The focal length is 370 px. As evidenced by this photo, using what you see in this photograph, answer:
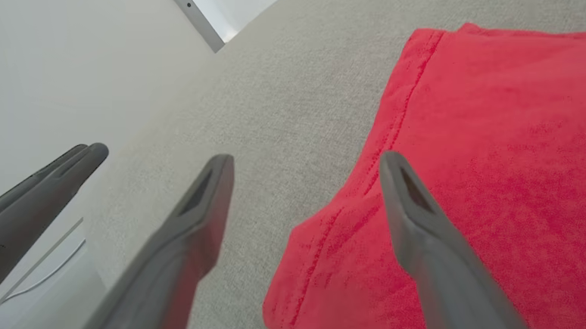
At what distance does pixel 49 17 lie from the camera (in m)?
0.847

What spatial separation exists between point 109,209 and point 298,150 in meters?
0.241

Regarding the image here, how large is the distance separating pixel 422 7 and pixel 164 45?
0.899 meters

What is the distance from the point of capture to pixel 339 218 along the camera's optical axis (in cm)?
17.2

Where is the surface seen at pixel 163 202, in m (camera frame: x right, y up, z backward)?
(-0.112, -0.032, -0.331)

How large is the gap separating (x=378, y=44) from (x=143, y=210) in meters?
0.252

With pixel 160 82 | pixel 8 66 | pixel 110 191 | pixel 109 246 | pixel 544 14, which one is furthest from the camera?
pixel 160 82

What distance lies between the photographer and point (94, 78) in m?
0.923

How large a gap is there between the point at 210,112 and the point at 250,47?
12.9 centimetres

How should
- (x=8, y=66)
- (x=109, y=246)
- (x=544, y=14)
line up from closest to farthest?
(x=544, y=14) → (x=109, y=246) → (x=8, y=66)

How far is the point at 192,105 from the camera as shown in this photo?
454 millimetres

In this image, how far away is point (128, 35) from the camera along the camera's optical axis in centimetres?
96.5

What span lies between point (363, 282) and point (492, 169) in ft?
0.218

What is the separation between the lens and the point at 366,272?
149 mm

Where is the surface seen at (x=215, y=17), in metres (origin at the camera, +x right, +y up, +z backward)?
(-0.229, 0.439, -1.107)

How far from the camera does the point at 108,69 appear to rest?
3.092ft

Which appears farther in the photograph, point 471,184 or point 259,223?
point 259,223

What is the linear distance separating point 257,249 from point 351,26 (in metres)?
0.236

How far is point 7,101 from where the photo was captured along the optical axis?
32.52 inches

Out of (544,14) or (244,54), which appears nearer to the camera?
(544,14)

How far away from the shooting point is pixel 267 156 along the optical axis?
10.98 inches

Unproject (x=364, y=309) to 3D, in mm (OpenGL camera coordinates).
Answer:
(28, -56, -143)
